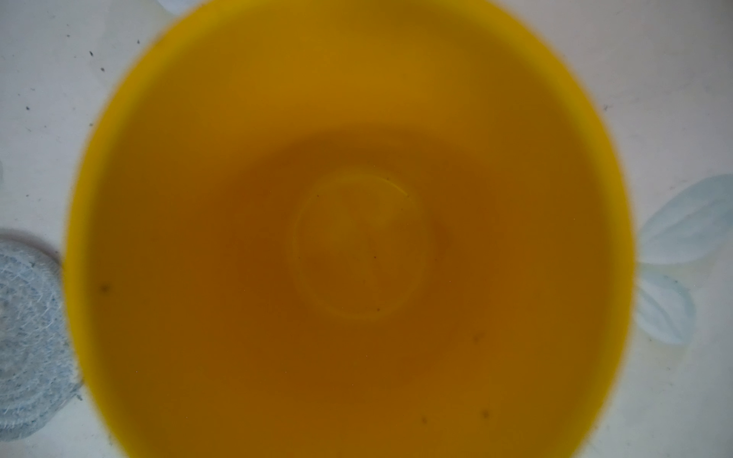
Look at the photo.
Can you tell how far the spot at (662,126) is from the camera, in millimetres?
130 mm.

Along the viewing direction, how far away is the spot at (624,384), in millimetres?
135 mm.

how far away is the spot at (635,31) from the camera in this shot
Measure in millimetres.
130 mm.

